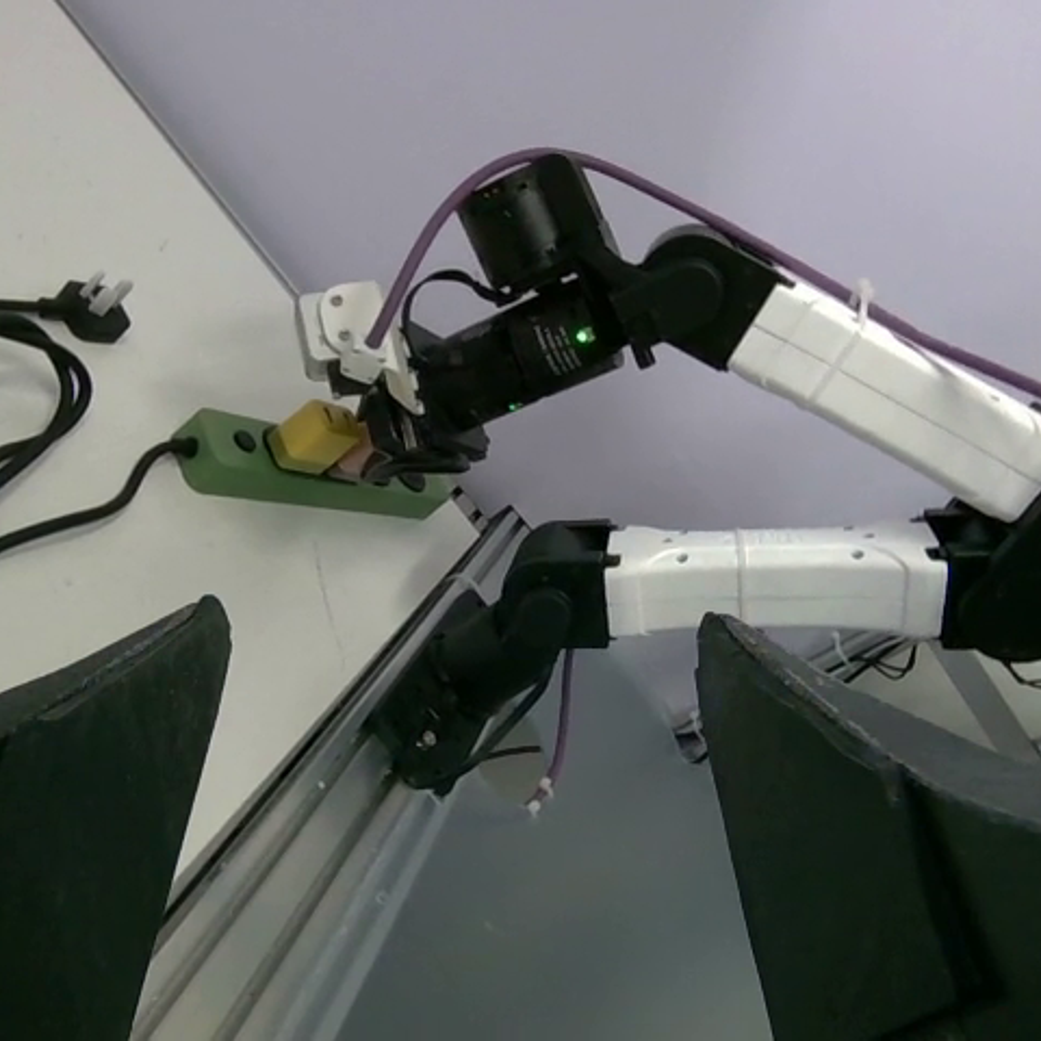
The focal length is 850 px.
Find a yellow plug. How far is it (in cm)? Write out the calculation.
Location: (319, 432)
Endpoints: (278, 465), (349, 412)
Span in the image = √((349 - 278)² + (465 - 412)²) = 89 px
Real span ≈ 5.6 cm
Distance = focal length · real span / span in the image = 850 · 5.6 / 89 = 53.5 cm
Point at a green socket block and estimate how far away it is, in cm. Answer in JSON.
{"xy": [233, 465], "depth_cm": 51.2}
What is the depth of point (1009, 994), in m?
0.062
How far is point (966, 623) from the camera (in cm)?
45.4
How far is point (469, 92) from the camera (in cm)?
73.9
